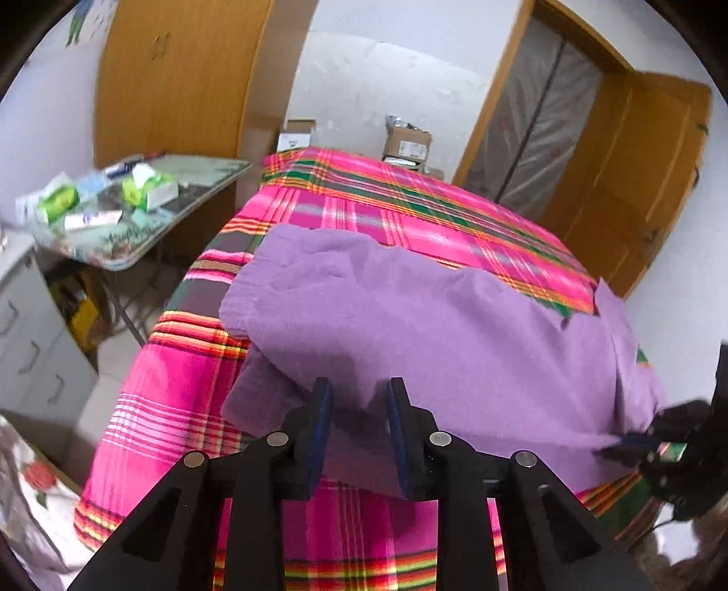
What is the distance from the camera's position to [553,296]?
1.200 feet

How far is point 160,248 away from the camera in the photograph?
1001 mm

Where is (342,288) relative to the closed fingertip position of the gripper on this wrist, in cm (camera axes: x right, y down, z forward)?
(-1.2, -4.9, 3.8)

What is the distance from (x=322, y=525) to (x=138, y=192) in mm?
678

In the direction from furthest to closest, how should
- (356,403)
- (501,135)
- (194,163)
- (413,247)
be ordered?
1. (501,135)
2. (194,163)
3. (413,247)
4. (356,403)

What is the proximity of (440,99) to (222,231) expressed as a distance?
140.0cm

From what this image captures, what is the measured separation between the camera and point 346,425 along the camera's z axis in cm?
13.2

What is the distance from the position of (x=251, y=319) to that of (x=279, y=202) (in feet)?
0.765

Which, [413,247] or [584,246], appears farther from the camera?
[584,246]

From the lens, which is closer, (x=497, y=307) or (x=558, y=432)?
(x=558, y=432)

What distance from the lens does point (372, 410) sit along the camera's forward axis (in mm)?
135

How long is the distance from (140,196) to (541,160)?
84.51 inches

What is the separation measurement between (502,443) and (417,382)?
65 millimetres

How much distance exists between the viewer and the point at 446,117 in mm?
1146

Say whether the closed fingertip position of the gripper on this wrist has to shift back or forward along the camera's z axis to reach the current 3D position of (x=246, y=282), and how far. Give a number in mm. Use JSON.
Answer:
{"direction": "forward", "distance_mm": 29}

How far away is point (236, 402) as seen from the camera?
0.121 m

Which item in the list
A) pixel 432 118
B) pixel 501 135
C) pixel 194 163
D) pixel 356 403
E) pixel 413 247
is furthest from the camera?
pixel 501 135

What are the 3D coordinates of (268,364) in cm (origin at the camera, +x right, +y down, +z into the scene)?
(-4.9, 2.7, 13.9)

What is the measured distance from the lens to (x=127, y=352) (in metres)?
0.762

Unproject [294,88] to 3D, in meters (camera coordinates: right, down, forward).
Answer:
(-0.351, -1.139, 1.061)

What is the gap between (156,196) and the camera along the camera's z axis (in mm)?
450

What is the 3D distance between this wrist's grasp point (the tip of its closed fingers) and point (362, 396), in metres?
0.009

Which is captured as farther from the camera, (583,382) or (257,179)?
(257,179)

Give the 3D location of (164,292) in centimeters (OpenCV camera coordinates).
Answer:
(-84.0, -8.6, 96.7)

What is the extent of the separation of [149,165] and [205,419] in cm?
97.4

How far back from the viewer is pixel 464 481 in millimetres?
59

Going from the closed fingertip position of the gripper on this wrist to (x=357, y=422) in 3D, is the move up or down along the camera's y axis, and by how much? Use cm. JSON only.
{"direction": "down", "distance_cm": 2.1}
